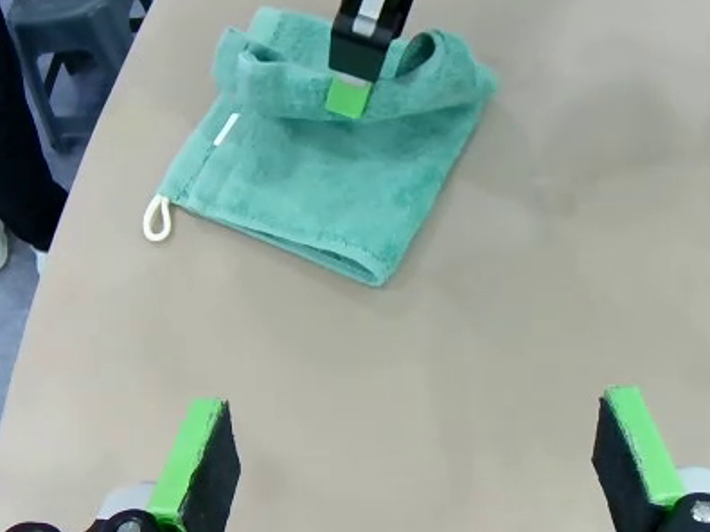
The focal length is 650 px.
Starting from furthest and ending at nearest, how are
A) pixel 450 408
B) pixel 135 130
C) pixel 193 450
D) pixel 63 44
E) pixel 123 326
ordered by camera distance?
pixel 63 44 > pixel 135 130 > pixel 123 326 > pixel 450 408 > pixel 193 450

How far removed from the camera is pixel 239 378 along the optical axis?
15.30 inches

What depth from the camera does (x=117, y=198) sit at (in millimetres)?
448

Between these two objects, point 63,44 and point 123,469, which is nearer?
point 123,469

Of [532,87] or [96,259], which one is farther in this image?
[532,87]

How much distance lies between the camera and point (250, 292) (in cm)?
41.3

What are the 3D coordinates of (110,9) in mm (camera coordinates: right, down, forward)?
(-515, -518, 1213)

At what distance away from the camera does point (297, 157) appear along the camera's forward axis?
452 mm

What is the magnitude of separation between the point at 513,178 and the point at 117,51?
3.690 feet

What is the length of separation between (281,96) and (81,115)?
1.30 m

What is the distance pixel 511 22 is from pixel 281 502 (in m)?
0.41

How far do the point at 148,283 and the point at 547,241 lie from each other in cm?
26.7

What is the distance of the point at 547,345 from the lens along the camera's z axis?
15.40 inches

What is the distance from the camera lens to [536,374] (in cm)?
38.3

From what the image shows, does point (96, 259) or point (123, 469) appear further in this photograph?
point (96, 259)

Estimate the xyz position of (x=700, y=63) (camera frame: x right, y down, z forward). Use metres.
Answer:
(0.299, -0.175, 0.493)

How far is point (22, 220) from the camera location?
1.18 meters

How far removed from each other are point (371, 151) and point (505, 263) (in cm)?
12.2

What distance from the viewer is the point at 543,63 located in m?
0.49

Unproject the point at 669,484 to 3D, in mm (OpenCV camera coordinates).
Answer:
(52, 37, 96)

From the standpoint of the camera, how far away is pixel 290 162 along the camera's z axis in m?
0.45

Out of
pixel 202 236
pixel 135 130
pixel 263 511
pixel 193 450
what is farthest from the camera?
pixel 135 130

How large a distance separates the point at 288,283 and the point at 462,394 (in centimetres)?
12.9
